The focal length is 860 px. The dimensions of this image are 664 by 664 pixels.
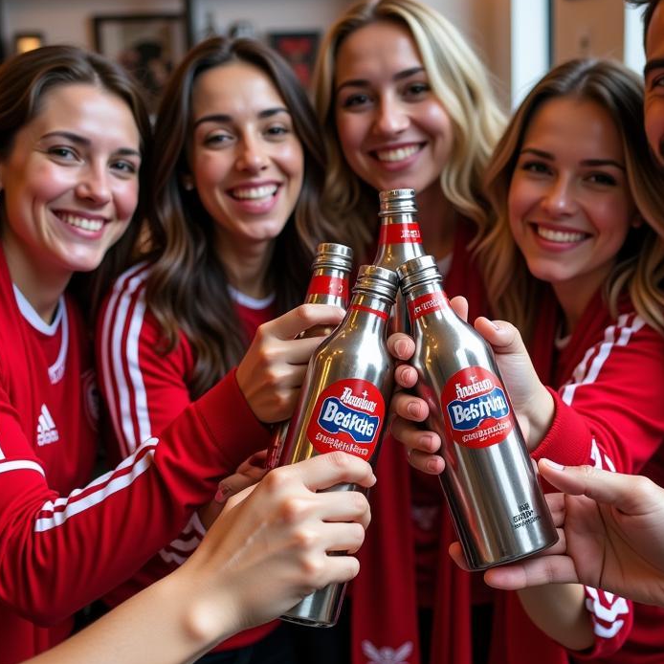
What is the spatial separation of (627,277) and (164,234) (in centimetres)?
84

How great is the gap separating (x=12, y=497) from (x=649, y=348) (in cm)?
96

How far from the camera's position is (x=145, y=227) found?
1675 millimetres

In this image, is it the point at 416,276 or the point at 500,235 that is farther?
the point at 500,235

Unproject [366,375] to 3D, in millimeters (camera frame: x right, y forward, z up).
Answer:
(41, 992, -50)

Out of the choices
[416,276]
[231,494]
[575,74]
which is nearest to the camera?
[416,276]

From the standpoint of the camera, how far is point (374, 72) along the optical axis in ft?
5.63

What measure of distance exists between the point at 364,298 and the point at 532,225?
0.58 m

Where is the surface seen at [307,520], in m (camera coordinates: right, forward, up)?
(-0.03, 0.91, -0.20)

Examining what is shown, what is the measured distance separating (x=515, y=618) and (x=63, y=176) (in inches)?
40.7

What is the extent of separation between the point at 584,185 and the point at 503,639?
2.62ft

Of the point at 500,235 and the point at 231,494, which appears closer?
the point at 231,494

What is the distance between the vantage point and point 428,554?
160cm

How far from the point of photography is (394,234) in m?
1.08

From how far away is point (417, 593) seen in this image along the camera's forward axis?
5.31 feet

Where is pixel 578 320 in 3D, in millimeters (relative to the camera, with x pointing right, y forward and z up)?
(436, 1501, 21)

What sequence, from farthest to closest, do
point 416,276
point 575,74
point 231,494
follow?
point 575,74 > point 231,494 > point 416,276

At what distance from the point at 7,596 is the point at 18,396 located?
0.31m

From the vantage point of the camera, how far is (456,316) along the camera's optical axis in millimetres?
1023

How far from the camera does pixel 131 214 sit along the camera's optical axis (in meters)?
1.56

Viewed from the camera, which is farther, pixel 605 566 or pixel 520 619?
pixel 520 619

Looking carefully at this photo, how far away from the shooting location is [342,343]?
39.7 inches

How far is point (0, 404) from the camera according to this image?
125 cm
